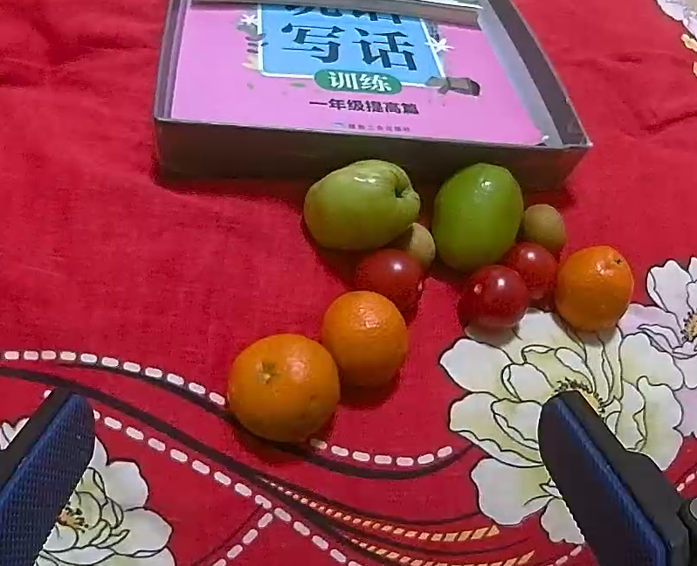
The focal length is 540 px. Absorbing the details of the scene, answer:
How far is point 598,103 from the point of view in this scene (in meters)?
0.34

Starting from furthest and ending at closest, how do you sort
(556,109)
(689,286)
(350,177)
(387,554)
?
(556,109)
(689,286)
(350,177)
(387,554)

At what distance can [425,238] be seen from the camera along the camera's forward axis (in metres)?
0.25

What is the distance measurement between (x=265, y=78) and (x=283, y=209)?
8.9 cm

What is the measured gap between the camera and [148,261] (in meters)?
0.22

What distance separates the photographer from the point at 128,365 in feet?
0.65

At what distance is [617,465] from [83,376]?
184 mm

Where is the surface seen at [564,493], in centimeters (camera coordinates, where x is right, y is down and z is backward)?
(4.5, 4.4, -10.0)

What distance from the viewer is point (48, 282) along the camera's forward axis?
0.658 ft

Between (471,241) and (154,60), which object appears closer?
(471,241)

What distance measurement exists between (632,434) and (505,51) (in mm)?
259

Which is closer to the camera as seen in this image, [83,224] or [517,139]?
[83,224]

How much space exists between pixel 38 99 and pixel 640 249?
0.35 m

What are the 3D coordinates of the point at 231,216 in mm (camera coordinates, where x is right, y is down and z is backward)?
(-52, -30, -236)

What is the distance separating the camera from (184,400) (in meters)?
0.20

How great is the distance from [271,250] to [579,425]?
165 millimetres

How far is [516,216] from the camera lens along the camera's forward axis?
0.25m

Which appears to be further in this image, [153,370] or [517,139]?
[517,139]

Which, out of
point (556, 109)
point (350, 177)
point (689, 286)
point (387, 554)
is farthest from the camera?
point (556, 109)

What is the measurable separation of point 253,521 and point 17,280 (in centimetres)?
13.8

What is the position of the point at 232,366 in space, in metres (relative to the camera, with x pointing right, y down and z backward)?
(-0.042, 0.031, -0.195)

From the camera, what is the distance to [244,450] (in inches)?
7.70

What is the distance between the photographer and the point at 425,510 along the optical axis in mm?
203
